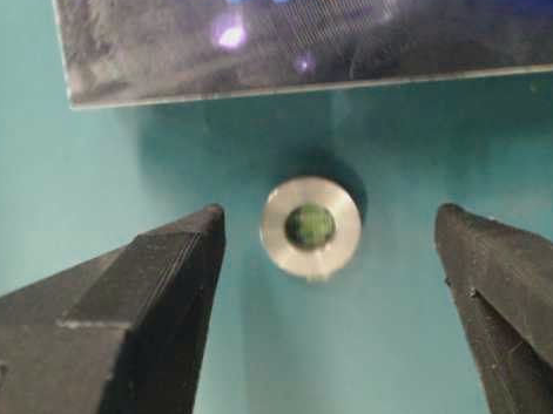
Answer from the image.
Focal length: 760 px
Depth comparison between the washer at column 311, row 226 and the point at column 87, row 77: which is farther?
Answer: The washer at column 311, row 226.
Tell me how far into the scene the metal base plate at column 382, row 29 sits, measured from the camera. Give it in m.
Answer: 0.147 m.
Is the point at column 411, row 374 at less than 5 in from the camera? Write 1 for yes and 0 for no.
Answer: 0
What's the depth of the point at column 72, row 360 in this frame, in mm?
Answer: 81 mm.
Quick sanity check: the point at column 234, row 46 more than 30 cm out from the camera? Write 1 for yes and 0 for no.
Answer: 0
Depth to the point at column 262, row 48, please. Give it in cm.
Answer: 15.0 cm.
